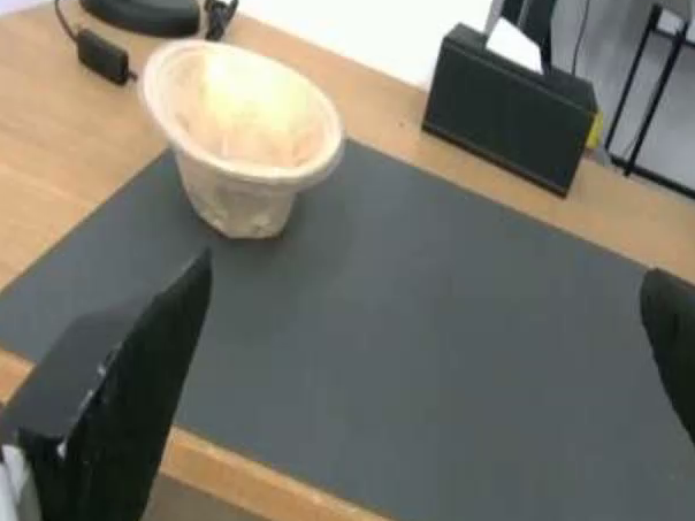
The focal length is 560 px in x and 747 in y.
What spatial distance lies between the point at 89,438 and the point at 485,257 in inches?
18.07

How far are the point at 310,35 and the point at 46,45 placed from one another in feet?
1.24

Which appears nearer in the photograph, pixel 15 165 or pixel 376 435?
pixel 376 435

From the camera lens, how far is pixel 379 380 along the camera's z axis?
1.183ft

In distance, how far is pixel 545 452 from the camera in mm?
350

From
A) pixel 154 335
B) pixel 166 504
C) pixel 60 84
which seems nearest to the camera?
pixel 154 335

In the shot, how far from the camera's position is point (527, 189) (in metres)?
0.66

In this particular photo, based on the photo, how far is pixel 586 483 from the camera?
33.9 centimetres

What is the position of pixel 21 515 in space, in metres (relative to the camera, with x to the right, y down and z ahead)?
(-0.042, 0.025, 0.073)

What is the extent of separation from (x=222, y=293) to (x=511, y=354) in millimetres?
214

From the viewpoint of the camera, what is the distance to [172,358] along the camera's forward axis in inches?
4.39

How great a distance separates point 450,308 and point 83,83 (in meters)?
0.38

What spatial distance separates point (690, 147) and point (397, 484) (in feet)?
9.50

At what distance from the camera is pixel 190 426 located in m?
0.30

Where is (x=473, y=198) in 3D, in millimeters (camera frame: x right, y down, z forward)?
(136, -49, 595)

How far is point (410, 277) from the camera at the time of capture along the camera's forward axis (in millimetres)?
453

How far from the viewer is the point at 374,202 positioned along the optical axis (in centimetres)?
52.6

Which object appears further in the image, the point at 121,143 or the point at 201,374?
the point at 121,143

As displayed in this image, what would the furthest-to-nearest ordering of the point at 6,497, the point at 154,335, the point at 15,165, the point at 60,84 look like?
the point at 60,84
the point at 15,165
the point at 154,335
the point at 6,497

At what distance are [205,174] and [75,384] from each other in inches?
11.57

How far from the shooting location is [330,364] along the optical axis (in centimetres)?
36.0

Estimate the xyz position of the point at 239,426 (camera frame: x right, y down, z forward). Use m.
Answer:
(-0.059, 0.069, 0.310)

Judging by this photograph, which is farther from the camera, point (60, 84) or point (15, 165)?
point (60, 84)
